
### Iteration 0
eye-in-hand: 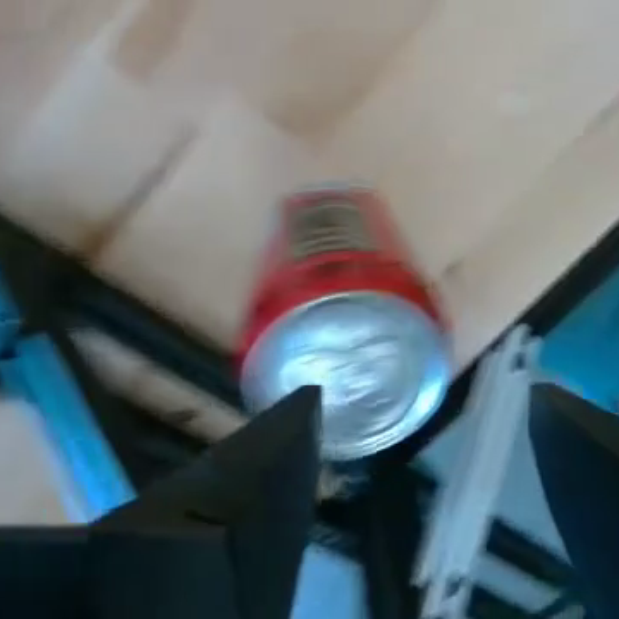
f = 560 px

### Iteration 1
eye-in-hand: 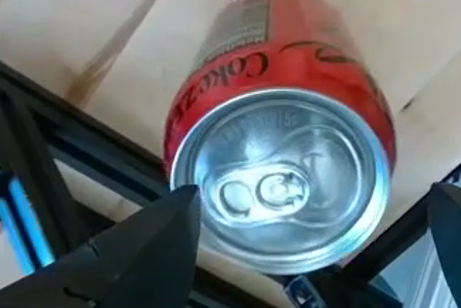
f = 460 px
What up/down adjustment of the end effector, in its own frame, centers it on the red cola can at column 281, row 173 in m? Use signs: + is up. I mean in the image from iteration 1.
+0.008
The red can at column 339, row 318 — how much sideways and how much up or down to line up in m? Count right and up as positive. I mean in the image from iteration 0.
[-0.021, +0.004]
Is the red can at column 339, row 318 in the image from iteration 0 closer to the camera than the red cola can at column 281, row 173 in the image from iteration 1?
Nope.
